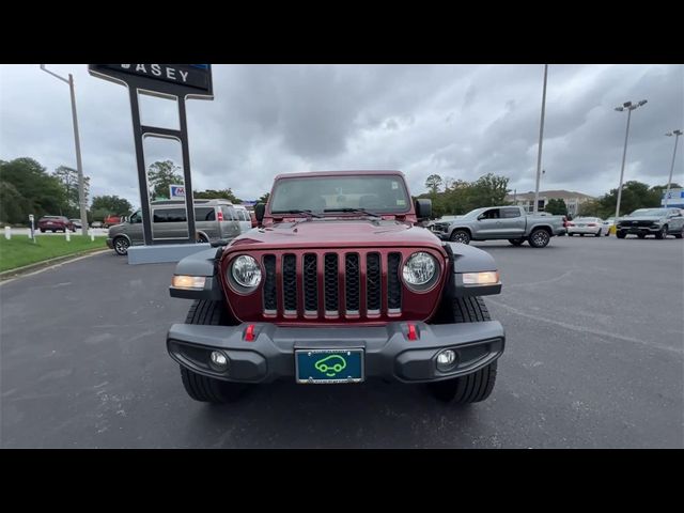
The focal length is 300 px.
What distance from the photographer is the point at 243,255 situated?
183 cm

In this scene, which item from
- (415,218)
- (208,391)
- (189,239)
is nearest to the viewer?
(208,391)

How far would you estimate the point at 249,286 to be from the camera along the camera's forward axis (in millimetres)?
1833

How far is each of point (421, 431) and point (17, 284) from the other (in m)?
8.37

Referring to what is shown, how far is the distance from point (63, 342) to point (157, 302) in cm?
147

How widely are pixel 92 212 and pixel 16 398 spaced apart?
83585 mm

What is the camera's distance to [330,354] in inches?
61.9

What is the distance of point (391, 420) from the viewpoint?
6.68ft

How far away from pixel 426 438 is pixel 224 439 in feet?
4.11

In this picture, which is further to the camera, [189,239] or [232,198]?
[232,198]

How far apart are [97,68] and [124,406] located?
869 cm

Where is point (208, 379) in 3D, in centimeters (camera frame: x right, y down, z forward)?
(-88, 82, 202)

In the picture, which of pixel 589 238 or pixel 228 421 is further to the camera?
pixel 589 238

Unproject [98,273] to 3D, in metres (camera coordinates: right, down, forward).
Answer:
(-5.94, 0.40, 7.43)

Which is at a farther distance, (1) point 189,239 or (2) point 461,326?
(1) point 189,239

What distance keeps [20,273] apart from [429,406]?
32.8ft

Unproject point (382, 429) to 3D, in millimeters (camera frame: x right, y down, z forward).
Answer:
(259, 1114, 1963)

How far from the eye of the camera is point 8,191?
4097 cm

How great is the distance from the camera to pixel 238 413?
2.13 meters

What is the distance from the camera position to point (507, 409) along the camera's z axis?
84.0 inches

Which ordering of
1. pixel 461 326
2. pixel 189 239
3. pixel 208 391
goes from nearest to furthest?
pixel 461 326
pixel 208 391
pixel 189 239

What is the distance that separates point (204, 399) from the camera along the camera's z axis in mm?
2072

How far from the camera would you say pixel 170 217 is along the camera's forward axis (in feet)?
34.0
